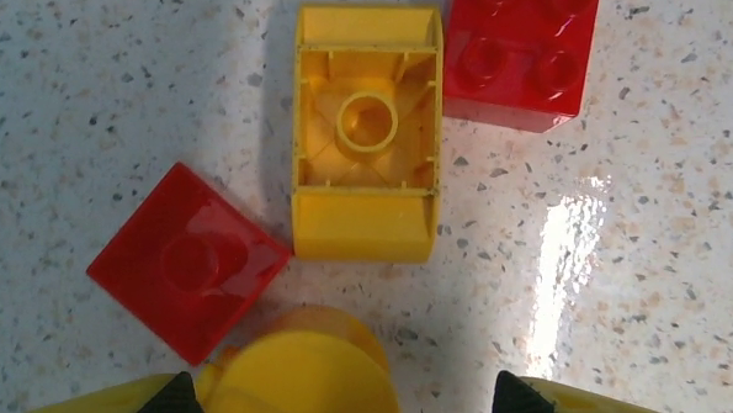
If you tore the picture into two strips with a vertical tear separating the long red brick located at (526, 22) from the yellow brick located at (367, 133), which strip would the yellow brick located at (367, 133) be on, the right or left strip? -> Left.
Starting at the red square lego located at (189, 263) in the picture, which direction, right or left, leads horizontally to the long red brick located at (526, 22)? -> Right.
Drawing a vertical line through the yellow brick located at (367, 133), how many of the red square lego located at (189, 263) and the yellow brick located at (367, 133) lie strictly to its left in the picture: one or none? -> One.
